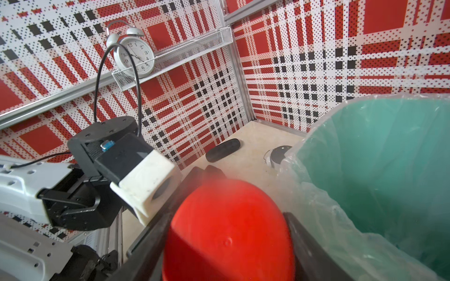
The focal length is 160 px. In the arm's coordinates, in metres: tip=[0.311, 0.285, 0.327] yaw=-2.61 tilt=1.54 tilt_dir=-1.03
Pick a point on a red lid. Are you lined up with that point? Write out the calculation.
Red lid: at (228, 234)
Where the gripper would land if lowered straight down: (227, 228)
Error right in the picture ≈ 0.006 m
Error up in the picture ≈ -0.017 m
Picture right, in the arm's axes = (cos(yaw), sin(yaw)) = (cos(-2.61), sin(-2.61)) = (-0.862, -0.507)
Picture up, in the arm's axes = (-sin(yaw), cos(yaw)) = (0.507, -0.862)
Move = error right * picture right + error up * picture up = 0.006 * (-0.862, -0.507) + (-0.017) * (0.507, -0.862) = (-0.014, 0.012) m
Target = tip + move = (0.311, 0.285) + (-0.014, 0.012) = (0.297, 0.297) m
Distance to move = sqrt((-0.014)^2 + 0.012^2) = 0.018 m
Lined up (within 0.02 m)? 0.018 < 0.02, so yes
